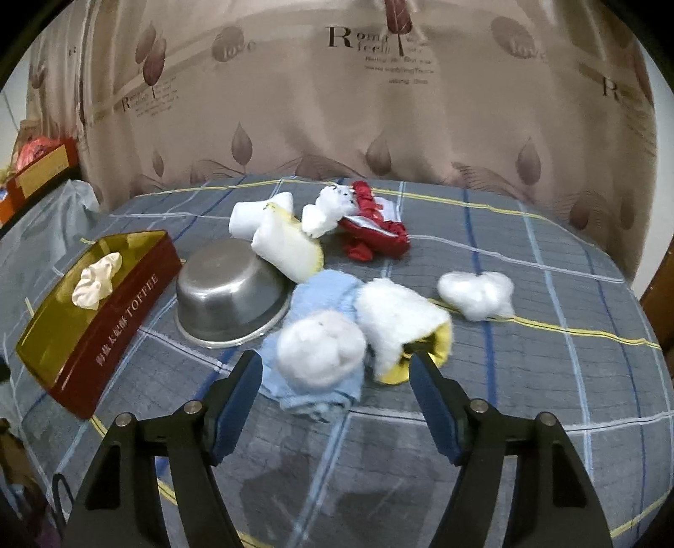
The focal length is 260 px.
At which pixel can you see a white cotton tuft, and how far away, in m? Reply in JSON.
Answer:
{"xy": [475, 292], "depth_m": 0.188}

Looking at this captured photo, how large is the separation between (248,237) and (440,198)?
0.286 m

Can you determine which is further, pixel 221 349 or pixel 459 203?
pixel 459 203

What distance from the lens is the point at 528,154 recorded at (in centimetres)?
30.7

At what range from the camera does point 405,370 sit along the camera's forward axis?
16.5 centimetres

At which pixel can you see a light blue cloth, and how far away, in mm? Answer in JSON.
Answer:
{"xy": [324, 295], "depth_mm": 188}

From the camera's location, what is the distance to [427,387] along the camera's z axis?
0.088 meters

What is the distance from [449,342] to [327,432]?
9.7 cm

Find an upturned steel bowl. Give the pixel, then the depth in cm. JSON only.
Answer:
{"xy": [231, 291], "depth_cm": 19.5}

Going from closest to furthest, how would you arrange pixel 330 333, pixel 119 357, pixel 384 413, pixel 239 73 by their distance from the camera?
pixel 330 333 → pixel 384 413 → pixel 119 357 → pixel 239 73

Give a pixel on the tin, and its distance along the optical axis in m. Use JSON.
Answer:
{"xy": [127, 302], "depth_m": 0.196}

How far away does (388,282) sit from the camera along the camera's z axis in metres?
0.186

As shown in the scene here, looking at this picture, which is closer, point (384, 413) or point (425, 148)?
point (384, 413)

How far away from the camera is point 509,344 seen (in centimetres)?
18.4

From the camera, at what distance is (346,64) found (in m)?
0.299

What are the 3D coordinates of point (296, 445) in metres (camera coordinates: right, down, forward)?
(-0.024, 0.099, 0.138)

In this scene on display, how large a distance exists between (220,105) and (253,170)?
0.162 metres

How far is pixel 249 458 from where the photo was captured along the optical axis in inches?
5.10

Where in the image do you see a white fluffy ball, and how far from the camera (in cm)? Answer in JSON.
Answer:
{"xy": [320, 345], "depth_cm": 12.2}

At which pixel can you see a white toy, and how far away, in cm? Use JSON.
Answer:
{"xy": [332, 206], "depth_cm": 24.6}

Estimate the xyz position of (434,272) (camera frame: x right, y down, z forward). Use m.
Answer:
(0.102, -0.014, 0.256)

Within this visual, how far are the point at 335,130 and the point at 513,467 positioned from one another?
1.592 ft

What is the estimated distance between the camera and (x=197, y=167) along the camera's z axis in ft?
1.639
